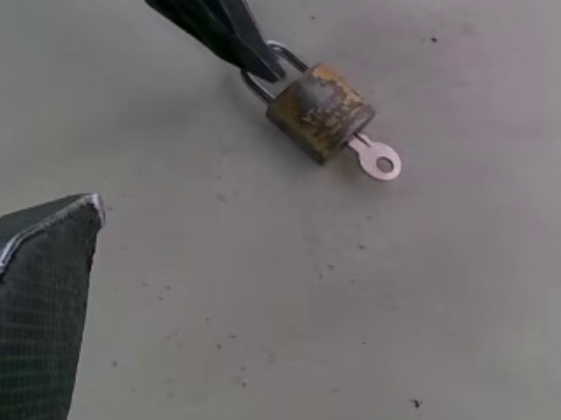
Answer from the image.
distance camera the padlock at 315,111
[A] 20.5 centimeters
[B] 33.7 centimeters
[A] 20.5 centimeters
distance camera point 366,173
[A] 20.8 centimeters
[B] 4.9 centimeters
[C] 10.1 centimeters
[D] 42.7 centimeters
[A] 20.8 centimeters
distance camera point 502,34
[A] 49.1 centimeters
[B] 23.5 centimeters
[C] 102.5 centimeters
[B] 23.5 centimeters
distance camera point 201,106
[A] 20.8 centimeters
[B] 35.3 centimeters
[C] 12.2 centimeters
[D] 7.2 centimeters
[A] 20.8 centimeters
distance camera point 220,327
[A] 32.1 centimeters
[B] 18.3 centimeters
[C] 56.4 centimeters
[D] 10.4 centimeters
[B] 18.3 centimeters
